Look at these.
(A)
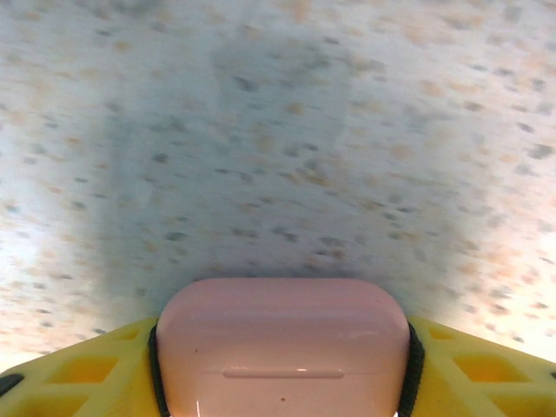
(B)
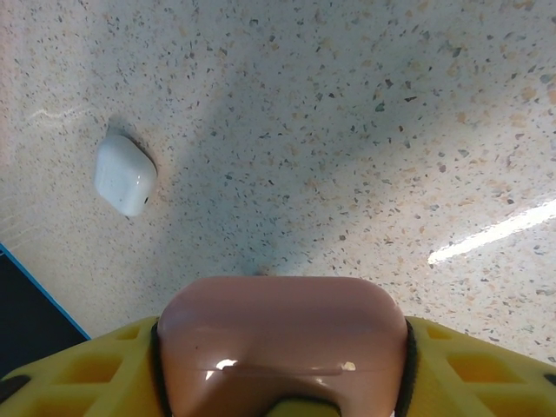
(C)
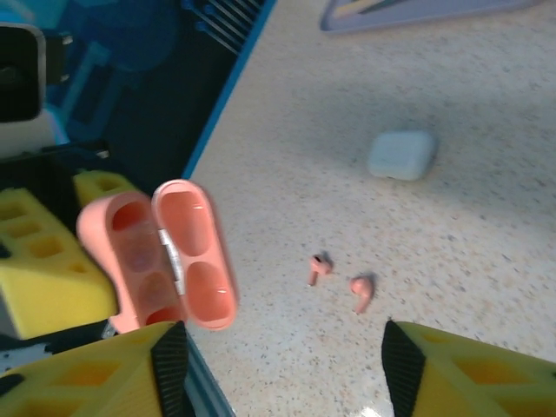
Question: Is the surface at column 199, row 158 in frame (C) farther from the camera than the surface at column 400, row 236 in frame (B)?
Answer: yes

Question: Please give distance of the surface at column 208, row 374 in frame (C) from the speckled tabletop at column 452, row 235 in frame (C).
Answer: around 12.8 inches

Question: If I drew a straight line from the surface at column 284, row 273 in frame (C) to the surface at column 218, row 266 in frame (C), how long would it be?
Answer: around 10.2 inches

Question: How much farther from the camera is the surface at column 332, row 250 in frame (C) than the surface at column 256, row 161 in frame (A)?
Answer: 10.2 inches

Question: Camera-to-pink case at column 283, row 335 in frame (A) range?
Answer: around 2.8 inches

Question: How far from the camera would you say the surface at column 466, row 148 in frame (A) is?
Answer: around 3.1 inches

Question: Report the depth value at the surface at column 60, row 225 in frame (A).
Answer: around 3.3 inches

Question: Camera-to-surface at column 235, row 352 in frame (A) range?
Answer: around 2.8 inches

